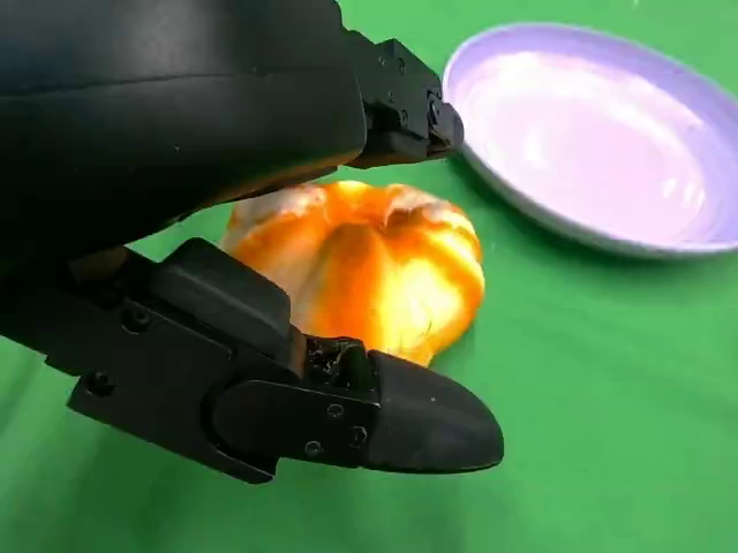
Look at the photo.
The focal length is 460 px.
Operator: The point at x=231, y=494 is how far from the camera?
Robot: I'd say 0.147 metres.
Operator: In this picture, how far from the camera is the point at x=558, y=474?
Robot: It's 0.165 metres away.
Operator: dist the point at x=186, y=342 to the point at x=682, y=431?
Robot: About 0.193 metres, straight-line.
Operator: The point at x=572, y=512 is how far from the camera?
Robot: About 0.158 metres.
Operator: From the camera, how far is the point at x=186, y=342?
Robot: The depth is 0.078 metres.
Operator: In this picture, how far from the camera is the point at x=659, y=273?
Robot: Its depth is about 0.226 metres.
